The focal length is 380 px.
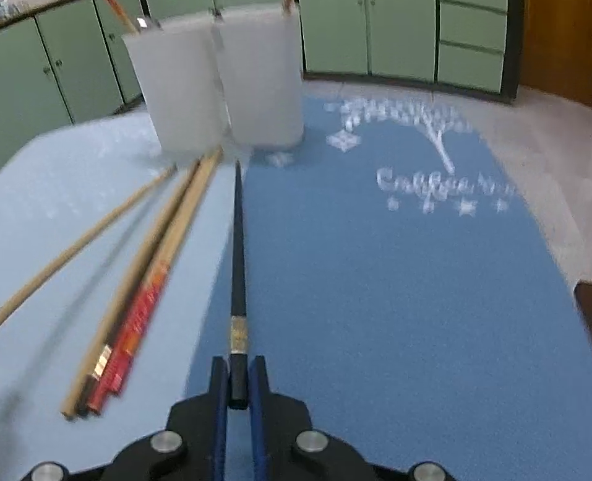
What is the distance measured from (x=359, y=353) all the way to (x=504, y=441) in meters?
0.085

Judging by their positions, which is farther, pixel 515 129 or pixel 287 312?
pixel 515 129

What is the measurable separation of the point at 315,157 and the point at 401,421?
22.7 cm

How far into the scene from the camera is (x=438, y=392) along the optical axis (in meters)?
0.157

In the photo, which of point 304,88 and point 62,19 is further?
point 304,88

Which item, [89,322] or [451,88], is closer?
[89,322]

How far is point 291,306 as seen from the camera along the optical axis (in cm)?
20.1

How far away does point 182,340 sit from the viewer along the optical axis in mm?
186

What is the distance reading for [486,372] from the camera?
162 mm

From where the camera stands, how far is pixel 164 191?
0.970 feet

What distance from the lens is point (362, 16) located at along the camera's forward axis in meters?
1.714

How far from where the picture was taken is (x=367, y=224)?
0.819ft

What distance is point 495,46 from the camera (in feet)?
5.221

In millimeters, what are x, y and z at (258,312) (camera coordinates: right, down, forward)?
(-19, 38, 199)

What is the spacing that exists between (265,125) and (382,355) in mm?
226

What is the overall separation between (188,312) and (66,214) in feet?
0.576

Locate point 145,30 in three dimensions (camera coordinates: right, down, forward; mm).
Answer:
(-134, -205, 302)

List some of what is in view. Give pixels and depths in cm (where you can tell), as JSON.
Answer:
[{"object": "black chopstick", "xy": [237, 255]}, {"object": "darker blue placemat", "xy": [422, 305], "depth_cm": 19.7}]
